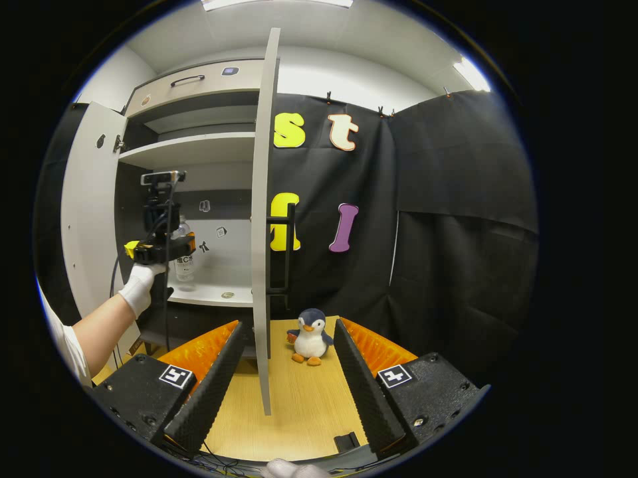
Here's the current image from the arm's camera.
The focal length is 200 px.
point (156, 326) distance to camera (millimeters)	435
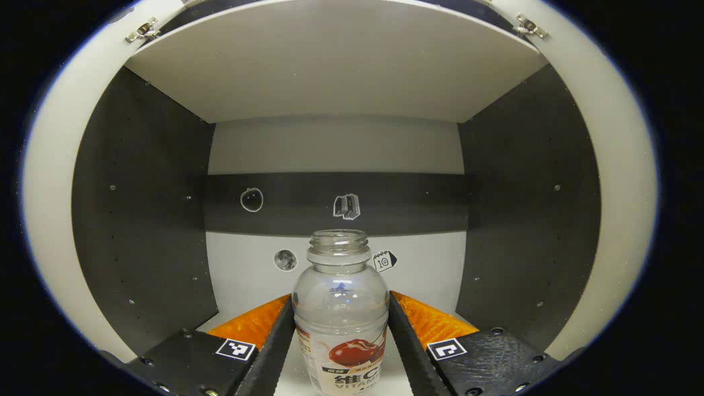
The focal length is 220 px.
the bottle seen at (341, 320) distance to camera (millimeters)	96
